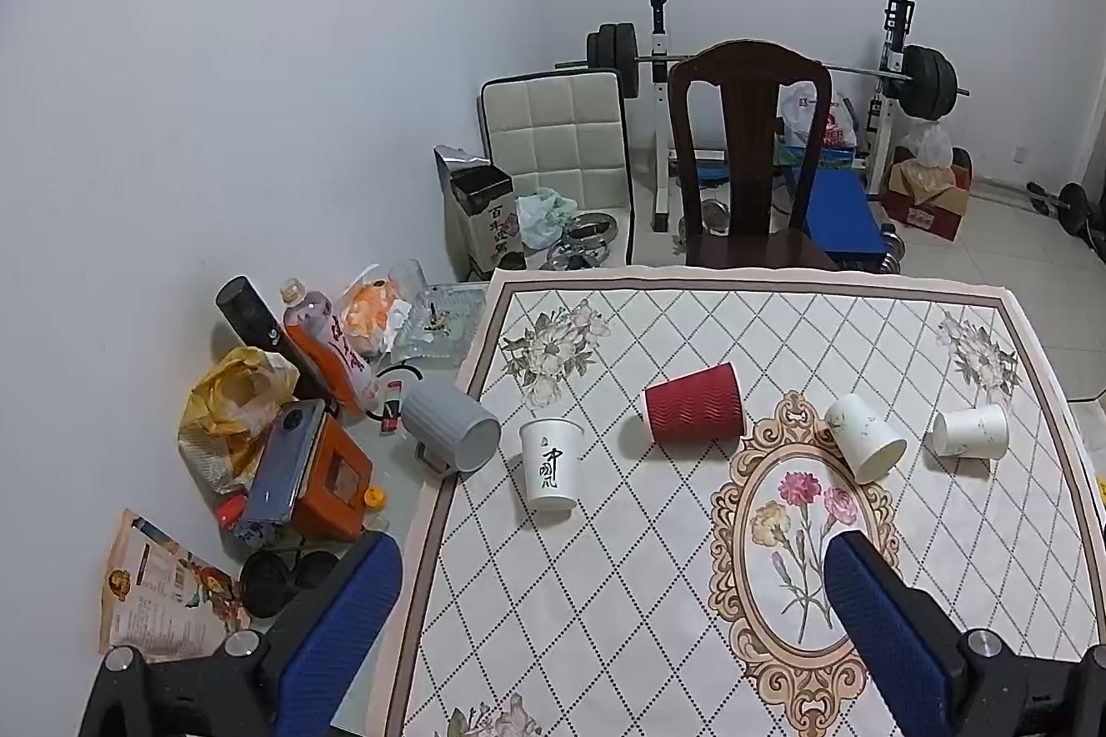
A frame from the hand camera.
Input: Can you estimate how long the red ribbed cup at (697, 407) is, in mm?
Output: Approx. 105 millimetres.
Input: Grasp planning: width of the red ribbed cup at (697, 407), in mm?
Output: Approx. 72 millimetres.
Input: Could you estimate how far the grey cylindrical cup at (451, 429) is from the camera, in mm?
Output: Approx. 548 millimetres.
